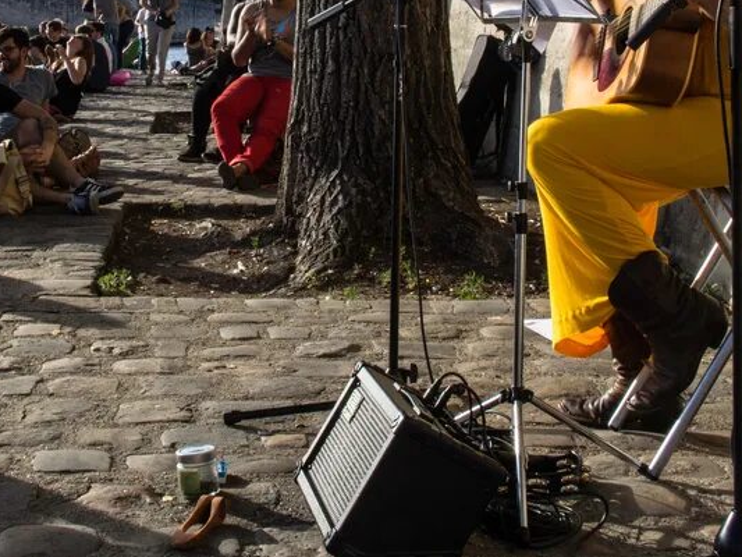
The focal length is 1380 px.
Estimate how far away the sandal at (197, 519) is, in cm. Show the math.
Opposite edges: (221, 493), (180, 550)
Real span ≈ 15.7 cm
Apparent span = √((221 - 180)² + (550 - 493)²) = 70 px
Distance = focal length × real span / apparent span = 1380 × 15.7 / 70 = 309.5 cm
